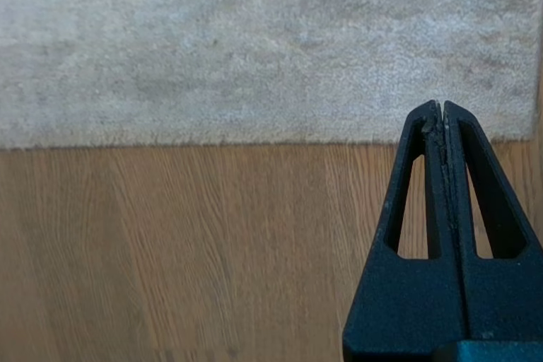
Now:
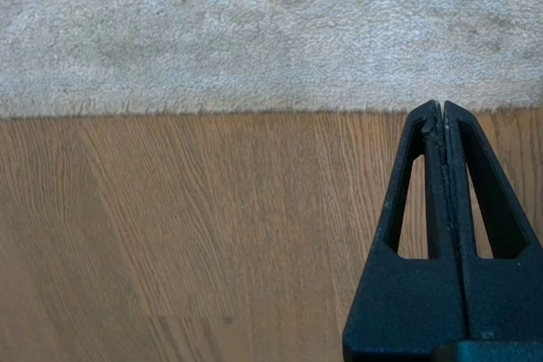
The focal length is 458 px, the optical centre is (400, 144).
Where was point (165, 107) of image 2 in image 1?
[191, 138]
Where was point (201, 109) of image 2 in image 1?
[222, 140]
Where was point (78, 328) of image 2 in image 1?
[85, 359]
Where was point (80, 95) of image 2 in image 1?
[115, 126]
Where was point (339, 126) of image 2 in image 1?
[347, 157]
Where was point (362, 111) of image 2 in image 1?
[369, 142]
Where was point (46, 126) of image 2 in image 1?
[79, 156]
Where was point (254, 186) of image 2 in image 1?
[267, 214]
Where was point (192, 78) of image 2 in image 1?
[217, 112]
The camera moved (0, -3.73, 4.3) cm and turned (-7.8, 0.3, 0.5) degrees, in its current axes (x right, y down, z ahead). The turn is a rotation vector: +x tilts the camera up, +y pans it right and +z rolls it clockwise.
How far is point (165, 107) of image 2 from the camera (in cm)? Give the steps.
Match in image 1: (191, 138)
Lens distortion: small
Without the rotation = (191, 138) rotated by (7.8, -0.3, -0.5) degrees = (185, 77)
Disparity in y = 77 − 107 = -30 px
Pixels from centre = 77 − 144 = -67 px
Depth = (focal length × move down − pixels from centre × move ahead) ÷ disparity = (458 × (-3.73) − (-67) × 4.3) ÷ (-30) = (-1708.34 − (-288.1)) ÷ (-30) = -1420.24 ÷ (-30) = 47.3 cm
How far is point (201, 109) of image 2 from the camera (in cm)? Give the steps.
Match in image 1: (222, 140)
Lens distortion: small
Without the rotation = (222, 140) rotated by (7.8, -0.3, -0.5) degrees = (217, 79)
Disparity in y = 79 − 109 = -30 px
Pixels from centre = 79 − 144 = -65 px
Depth = (focal length × move down − pixels from centre × move ahead) ÷ disparity = (458 × (-3.73) − (-65) × 4.3) ÷ (-30) = (-1708.34 − (-279.5)) ÷ (-30) = -1428.84 ÷ (-30) = 47.6 cm
